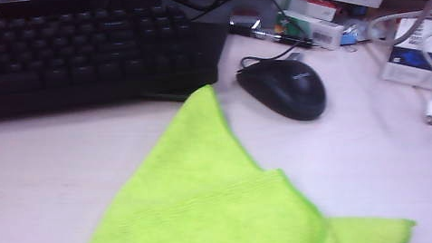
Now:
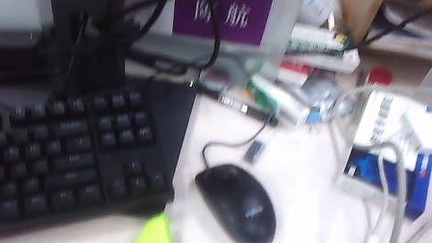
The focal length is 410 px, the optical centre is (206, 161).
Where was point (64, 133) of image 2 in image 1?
[108, 28]
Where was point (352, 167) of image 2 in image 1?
[396, 57]
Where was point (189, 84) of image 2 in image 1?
[222, 24]
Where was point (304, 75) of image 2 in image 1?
[332, 10]
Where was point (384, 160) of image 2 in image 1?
[429, 53]
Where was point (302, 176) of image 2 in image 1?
[346, 75]
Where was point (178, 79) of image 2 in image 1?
[212, 21]
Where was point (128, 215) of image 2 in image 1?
[172, 99]
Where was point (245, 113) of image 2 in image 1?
[279, 41]
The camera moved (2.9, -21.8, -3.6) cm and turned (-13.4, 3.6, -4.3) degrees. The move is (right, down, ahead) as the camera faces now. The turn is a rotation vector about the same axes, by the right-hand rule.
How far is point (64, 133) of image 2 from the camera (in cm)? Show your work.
Same point in image 1: (108, 28)
Lens distortion: small
Without the rotation = (108, 28) rotated by (13.4, -3.6, 4.3) degrees = (83, -102)
Shift in y = -102 - 133 = -235 px
Pixels from centre = -102 - 161 = -263 px
Depth = (focal length * move down - pixels from centre * move ahead) / shift = (410 * (-21.8) - (-263) * (-3.6)) / (-235) = (-8938 - 946.8) / (-235) = -9884.8 / (-235) = 42.1 cm
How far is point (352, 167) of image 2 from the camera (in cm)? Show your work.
Same point in image 1: (396, 57)
Lens distortion: small
Without the rotation = (396, 57) rotated by (13.4, -3.6, 4.3) degrees = (392, -34)
Shift in y = -34 - 167 = -201 px
Pixels from centre = -34 - 161 = -195 px
Depth = (focal length * move down - pixels from centre * move ahead) / shift = (410 * (-21.8) - (-195) * (-3.6)) / (-201) = (-8938 - 702) / (-201) = -9640 / (-201) = 48.0 cm
